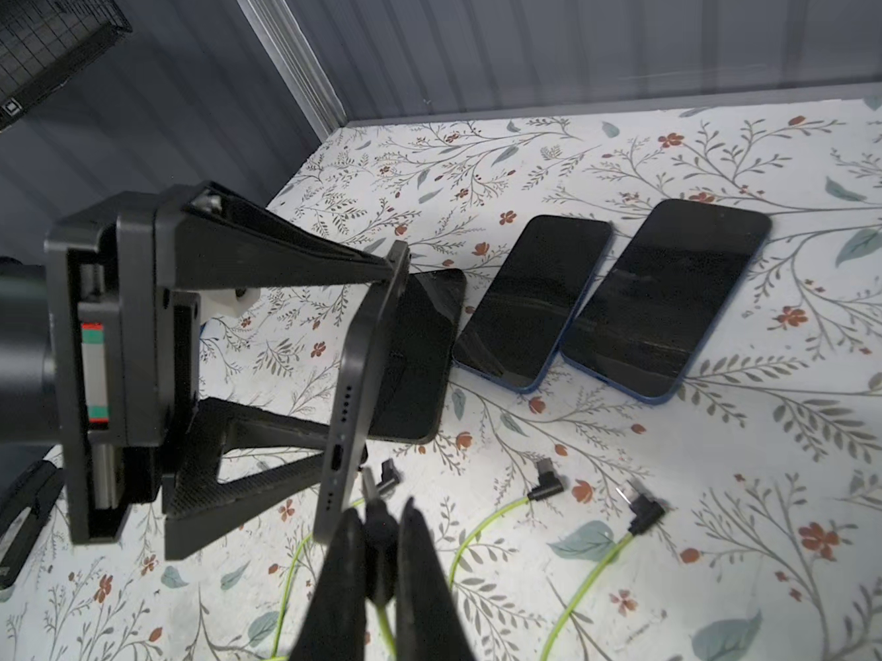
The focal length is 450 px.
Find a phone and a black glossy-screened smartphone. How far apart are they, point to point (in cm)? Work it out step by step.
Phone: pixel (638, 333), depth: about 28.4 cm
Black glossy-screened smartphone: pixel (417, 366), depth: about 34.9 cm
Gap in the image plane: about 14.1 cm
Depth gap = 34.9 - 28.4 = 6.5 cm
Distance = sqrt(gap in the image plane^2 + depth gap^2) = sqrt(14.1^2 + 6.5^2) = 15.5 cm
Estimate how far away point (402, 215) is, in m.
0.497
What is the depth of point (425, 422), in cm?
31.5
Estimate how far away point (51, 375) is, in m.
0.127
